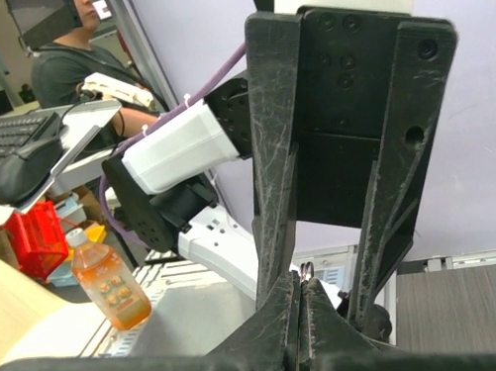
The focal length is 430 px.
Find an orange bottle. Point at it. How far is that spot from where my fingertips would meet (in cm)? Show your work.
Where the fingertips would meet: at (300, 286), depth ≈ 14.9 cm
Orange bottle: at (108, 283), depth ≈ 72.9 cm
Forward = object depth − fingertip depth = 72.9 − 14.9 = 58.0 cm
Right of the fingertips ≈ -33.9 cm
Down from the fingertips ≈ 6.5 cm
Straight-line distance = √(forward² + right² + down²) = √(58.0² + (-33.9)² + 6.5²) = 67.5 cm
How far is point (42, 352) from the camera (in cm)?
142.2
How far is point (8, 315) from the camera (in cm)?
153.5
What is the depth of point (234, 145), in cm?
34.4
